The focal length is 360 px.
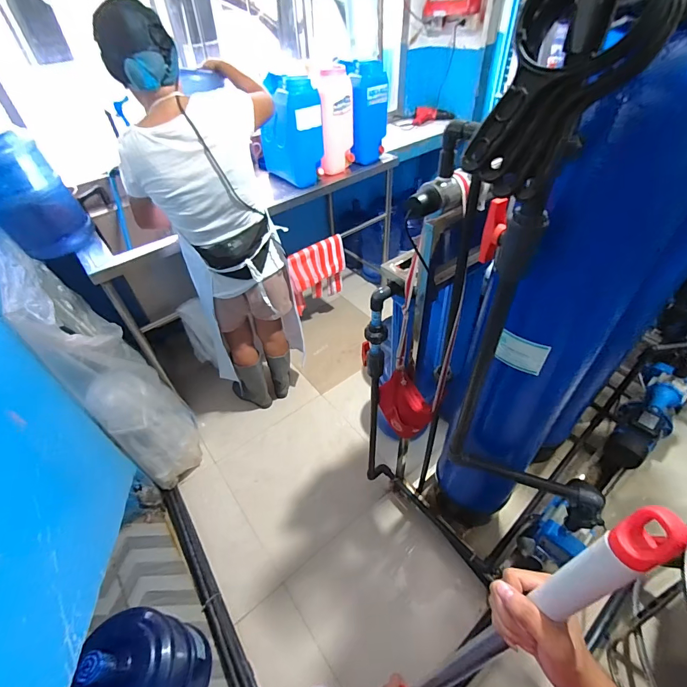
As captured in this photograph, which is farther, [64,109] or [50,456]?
[64,109]

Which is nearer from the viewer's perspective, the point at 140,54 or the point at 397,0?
the point at 140,54

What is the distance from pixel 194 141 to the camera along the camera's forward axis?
952 millimetres

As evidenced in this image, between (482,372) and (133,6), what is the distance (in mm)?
1132

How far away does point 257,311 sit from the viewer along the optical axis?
4.462ft

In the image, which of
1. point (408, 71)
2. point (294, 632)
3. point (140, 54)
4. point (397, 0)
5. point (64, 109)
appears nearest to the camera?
point (140, 54)

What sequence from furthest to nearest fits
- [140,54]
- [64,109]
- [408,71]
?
[408,71] > [64,109] > [140,54]

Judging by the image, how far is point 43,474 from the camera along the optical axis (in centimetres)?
70.9

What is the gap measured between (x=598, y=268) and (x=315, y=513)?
1280mm

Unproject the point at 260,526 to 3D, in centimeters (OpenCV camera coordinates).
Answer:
(-32.3, 71.4, 141.2)

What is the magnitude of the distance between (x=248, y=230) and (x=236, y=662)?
52.77 inches

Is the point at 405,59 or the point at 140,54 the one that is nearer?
the point at 140,54

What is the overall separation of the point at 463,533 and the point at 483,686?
0.39 metres

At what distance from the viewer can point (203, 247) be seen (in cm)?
114.3

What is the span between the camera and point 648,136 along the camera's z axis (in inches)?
18.31

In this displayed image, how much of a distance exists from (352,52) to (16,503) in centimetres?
244.7

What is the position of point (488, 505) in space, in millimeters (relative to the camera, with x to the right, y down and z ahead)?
(489, 544, 1212)

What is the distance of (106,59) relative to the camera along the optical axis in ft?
2.85

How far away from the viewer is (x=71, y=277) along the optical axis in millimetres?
1310

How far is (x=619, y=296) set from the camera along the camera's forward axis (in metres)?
0.65

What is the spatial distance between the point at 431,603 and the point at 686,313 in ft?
5.51

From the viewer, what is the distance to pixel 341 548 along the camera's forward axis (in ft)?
4.42

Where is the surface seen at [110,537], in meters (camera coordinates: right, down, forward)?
(-0.506, 0.421, 0.792)
